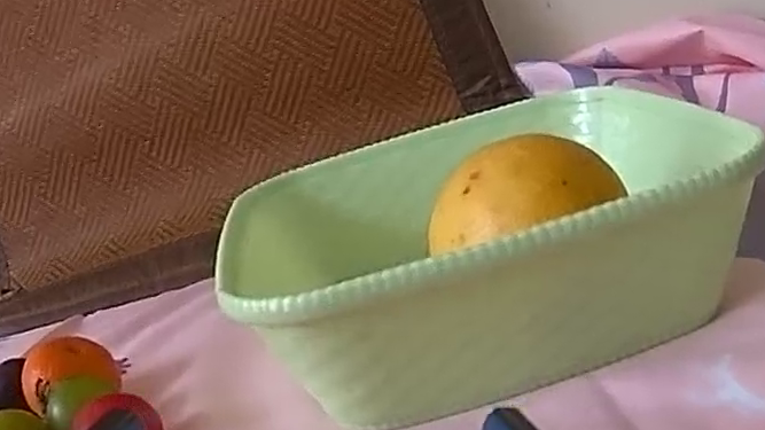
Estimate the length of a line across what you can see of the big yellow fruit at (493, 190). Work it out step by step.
Actual size ≈ 5.2 cm
Edge pixels: (433, 211), (599, 156)
Apparent size = √((599 − 433)² + (211 − 156)²) = 175 px
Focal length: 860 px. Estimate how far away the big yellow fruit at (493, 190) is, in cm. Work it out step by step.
Depth = focal length × actual size / apparent size = 860 × 5.2 / 175 = 25.6 cm
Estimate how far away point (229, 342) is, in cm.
35.5
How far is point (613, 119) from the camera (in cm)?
34.6
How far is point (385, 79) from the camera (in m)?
0.51
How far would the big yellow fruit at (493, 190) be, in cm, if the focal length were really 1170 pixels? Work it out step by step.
Depth = focal length × actual size / apparent size = 1170 × 5.2 / 175 = 34.8 cm
